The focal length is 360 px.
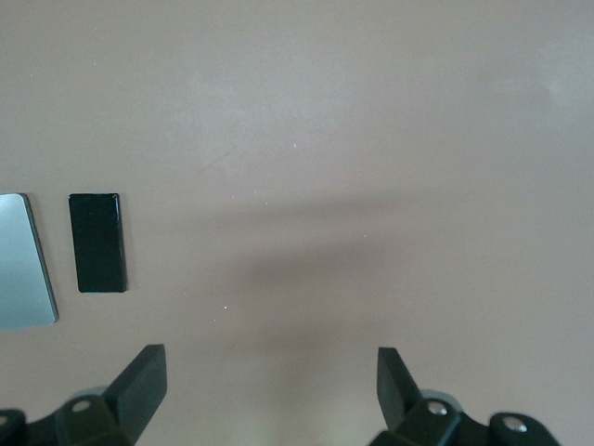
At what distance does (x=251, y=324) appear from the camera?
0.604 m

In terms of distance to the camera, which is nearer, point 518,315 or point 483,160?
point 483,160

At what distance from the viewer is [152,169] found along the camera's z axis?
0.543 metres

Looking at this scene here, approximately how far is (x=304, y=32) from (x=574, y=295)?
0.634 m

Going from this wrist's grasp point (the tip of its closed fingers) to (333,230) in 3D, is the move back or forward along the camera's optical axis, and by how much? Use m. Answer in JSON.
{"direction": "forward", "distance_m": 0.415}

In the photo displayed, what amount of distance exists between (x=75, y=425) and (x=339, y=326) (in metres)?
0.545

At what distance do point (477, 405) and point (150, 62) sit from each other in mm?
804

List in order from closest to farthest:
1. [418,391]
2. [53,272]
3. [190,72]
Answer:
[418,391] → [190,72] → [53,272]

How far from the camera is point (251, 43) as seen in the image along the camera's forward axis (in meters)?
0.516

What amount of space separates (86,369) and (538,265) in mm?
793

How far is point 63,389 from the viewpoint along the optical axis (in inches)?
23.93

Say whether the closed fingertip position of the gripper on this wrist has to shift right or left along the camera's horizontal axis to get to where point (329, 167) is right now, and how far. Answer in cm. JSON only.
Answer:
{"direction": "right", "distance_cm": 5.7}

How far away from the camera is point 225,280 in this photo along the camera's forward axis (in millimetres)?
585

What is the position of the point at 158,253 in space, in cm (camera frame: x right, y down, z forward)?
(-22.4, 4.6, 57.0)

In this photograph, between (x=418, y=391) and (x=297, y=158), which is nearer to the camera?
(x=418, y=391)

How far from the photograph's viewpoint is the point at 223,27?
1.673ft

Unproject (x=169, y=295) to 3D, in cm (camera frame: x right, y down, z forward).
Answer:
(-21.2, 11.7, 58.5)

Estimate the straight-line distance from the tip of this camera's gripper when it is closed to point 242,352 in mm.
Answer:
484

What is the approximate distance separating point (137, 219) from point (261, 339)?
0.921ft

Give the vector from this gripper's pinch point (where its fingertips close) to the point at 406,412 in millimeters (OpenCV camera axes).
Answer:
(45, 0, -51)

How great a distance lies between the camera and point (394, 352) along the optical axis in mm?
135

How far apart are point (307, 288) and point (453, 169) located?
0.303m

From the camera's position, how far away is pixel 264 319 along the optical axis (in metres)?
0.603

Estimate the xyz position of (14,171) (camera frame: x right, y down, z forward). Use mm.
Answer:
(-426, -79, 532)

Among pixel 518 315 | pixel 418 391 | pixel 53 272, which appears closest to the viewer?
pixel 418 391

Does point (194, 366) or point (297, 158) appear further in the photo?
point (194, 366)

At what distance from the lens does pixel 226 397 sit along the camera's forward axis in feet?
2.062
